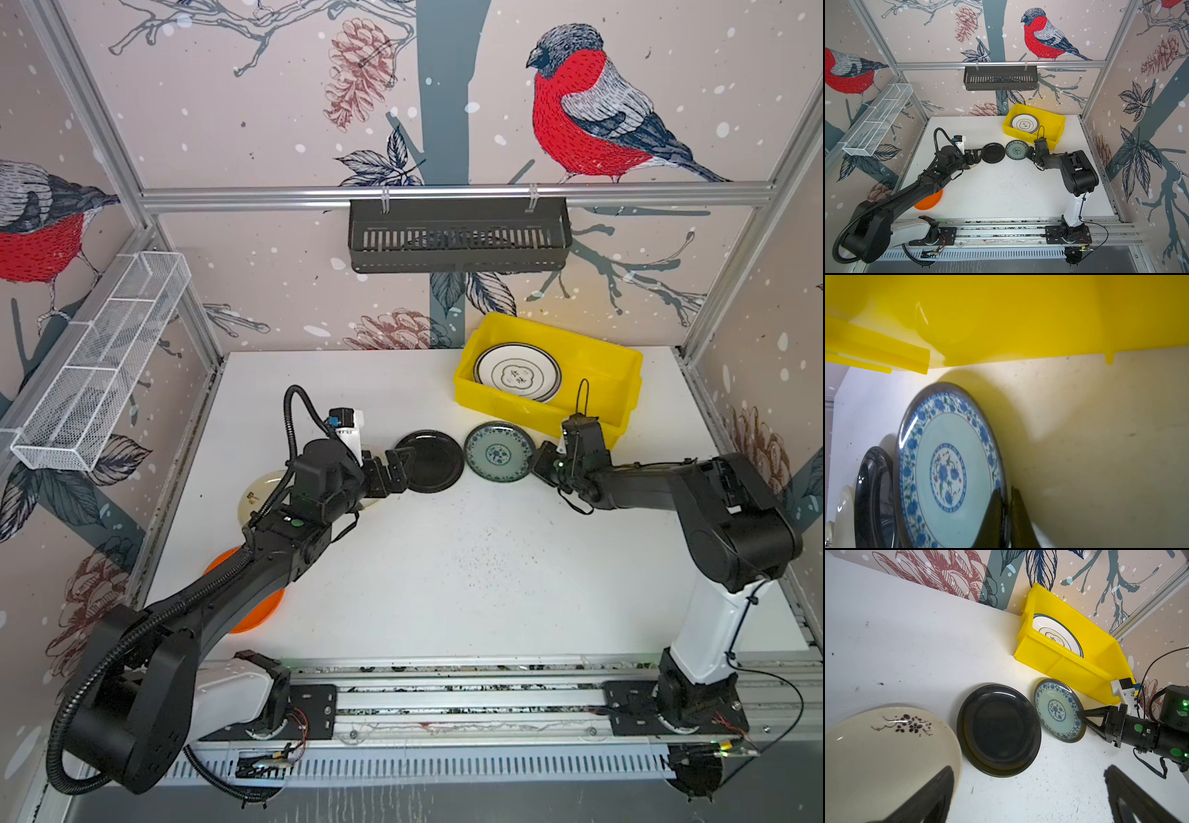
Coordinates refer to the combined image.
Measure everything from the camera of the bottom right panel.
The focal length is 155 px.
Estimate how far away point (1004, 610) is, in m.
0.502
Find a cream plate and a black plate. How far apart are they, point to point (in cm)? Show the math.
Cream plate: pixel (876, 757), depth ≈ 18.2 cm
Black plate: pixel (999, 730), depth ≈ 27.3 cm
Difference across the image ≈ 12.8 cm
Depth difference = 27.3 - 18.2 = 9.1 cm
Straight-line distance = √(difference across the image² + depth difference²) = √(12.8² + 9.1²) = 15.7 cm
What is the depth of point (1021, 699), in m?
0.318
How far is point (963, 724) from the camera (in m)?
0.239
